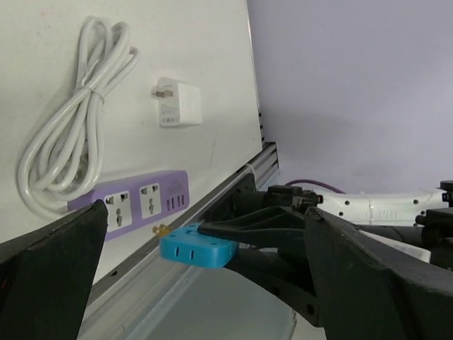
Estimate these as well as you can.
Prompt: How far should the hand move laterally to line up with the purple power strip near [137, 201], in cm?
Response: Left: 7.7 centimetres.

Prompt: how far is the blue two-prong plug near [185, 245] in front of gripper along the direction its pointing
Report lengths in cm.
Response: About 4.3 centimetres.

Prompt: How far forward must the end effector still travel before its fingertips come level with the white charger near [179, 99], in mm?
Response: About 254 millimetres.

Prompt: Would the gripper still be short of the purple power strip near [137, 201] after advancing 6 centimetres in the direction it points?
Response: Yes.

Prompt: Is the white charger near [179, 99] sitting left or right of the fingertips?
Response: Left.

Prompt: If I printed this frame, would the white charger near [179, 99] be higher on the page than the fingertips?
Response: Yes.

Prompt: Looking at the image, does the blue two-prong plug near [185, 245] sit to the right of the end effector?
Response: No.

